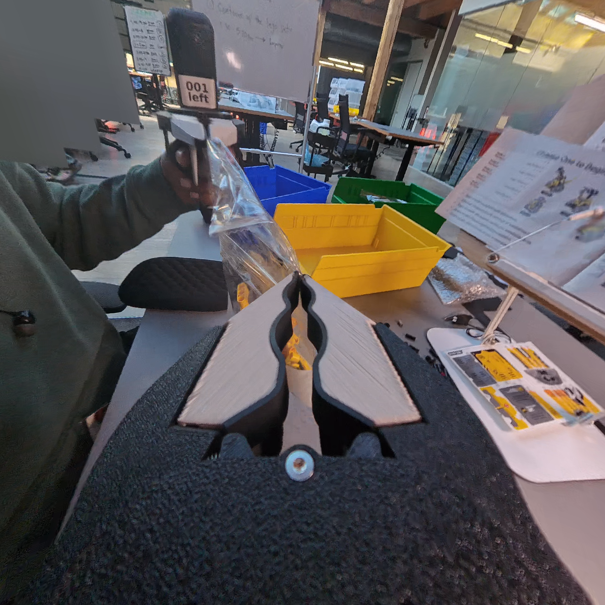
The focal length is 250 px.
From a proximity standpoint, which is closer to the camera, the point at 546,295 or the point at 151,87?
the point at 546,295

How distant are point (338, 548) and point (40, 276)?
12.64 inches

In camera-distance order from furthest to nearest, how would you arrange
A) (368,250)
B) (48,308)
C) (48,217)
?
1. (368,250)
2. (48,217)
3. (48,308)

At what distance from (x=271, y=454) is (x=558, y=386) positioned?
42.4 centimetres

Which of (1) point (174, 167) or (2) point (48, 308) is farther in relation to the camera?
(1) point (174, 167)

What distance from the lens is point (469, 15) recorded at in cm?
432.9

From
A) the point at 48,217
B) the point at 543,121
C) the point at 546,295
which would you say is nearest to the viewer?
the point at 546,295

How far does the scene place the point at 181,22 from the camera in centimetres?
25.2

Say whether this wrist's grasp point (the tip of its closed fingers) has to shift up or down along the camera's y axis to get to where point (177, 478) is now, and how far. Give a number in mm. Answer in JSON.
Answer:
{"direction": "down", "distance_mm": 49}

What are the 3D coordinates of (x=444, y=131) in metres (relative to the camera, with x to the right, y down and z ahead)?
(2.776, -3.344, 4.974)

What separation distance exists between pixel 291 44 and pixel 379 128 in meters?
1.46

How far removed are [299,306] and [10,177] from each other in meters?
0.41

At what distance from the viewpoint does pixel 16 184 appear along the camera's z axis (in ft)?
1.02

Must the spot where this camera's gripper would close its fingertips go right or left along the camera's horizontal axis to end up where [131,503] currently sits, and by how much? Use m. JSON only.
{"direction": "left", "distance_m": 0.031}

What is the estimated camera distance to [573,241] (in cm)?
26.2

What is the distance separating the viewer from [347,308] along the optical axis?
10.6cm

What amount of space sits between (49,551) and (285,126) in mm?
3295

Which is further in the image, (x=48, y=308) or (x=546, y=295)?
(x=546, y=295)

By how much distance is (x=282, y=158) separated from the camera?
445.2cm

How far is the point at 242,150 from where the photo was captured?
2451mm

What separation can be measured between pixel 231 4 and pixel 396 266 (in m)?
2.41

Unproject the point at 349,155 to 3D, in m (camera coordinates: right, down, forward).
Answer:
(0.625, -1.936, 3.343)

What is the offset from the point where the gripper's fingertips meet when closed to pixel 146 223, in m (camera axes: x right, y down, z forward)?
(-0.242, -0.108, 0.242)

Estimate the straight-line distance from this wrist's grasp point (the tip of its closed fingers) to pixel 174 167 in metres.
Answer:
0.27

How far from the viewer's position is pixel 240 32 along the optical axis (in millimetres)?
1814

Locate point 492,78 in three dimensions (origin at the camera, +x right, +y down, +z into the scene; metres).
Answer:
(3.056, -3.597, 4.072)

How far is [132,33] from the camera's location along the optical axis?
1702mm
